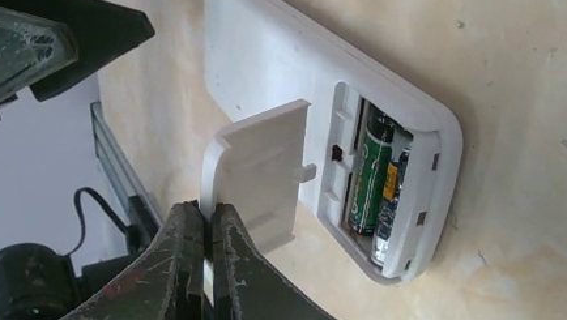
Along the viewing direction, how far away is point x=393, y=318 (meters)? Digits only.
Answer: 0.184
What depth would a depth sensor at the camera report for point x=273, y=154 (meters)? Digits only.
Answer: 0.148
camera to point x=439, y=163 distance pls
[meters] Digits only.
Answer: 0.140
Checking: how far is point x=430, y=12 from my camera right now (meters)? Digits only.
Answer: 0.142
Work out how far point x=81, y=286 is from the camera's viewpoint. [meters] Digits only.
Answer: 0.425
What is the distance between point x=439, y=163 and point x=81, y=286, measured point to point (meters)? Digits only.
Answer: 0.357
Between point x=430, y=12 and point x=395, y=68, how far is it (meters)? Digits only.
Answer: 0.021
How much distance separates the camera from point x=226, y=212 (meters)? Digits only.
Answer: 0.130
